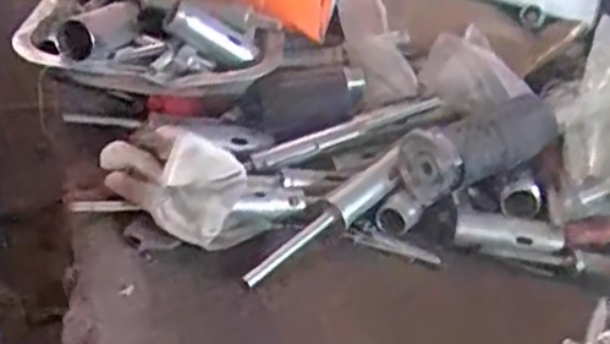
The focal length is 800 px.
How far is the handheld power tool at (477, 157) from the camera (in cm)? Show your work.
Edge pixels: (400, 177), (554, 110)
Actual size across the line of sight ≈ 11.1 cm
Apparent size = √((554 − 400)² + (177 − 110)²) = 168 px
Distance = focal length × actual size ÷ apparent size = 800 × 11.1 ÷ 168 = 52.9 cm
